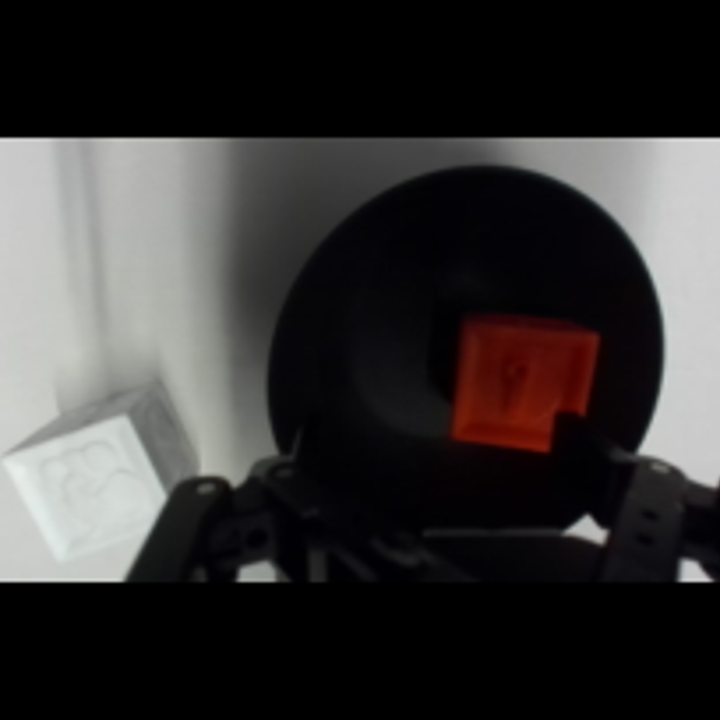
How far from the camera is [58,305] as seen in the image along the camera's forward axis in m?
0.21

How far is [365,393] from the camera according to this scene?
23.2 cm

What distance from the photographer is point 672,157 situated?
0.772 feet

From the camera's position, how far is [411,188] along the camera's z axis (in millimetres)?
161

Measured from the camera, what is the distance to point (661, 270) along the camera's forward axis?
0.25m

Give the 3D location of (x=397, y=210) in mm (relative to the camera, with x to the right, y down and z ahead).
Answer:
(16, -65, 186)

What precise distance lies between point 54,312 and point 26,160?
0.226 feet

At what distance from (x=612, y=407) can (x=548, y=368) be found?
0.04 m

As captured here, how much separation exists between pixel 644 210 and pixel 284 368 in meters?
0.22

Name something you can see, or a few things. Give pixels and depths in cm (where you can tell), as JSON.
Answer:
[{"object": "black linkage", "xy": [365, 538]}, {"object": "red cube", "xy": [524, 382], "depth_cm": 19.5}, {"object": "white cube", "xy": [100, 474], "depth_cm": 18.1}]

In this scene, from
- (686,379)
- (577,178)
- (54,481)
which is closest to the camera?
(54,481)

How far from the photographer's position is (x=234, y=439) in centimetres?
23.4

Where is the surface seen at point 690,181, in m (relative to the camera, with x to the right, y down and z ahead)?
(0.186, -0.101, 0.240)

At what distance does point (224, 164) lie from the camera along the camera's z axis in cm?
20.7

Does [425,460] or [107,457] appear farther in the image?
[425,460]

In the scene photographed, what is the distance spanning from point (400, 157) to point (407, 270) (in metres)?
0.06

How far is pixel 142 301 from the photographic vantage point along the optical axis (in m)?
0.21

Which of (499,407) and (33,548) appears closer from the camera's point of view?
(499,407)
